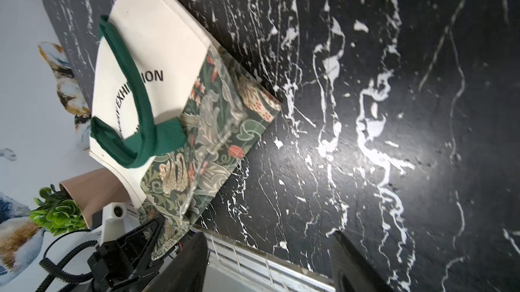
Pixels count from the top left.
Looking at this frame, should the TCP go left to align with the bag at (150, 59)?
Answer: yes
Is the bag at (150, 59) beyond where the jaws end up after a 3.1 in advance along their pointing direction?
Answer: yes
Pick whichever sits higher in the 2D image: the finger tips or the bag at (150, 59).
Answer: the bag at (150, 59)
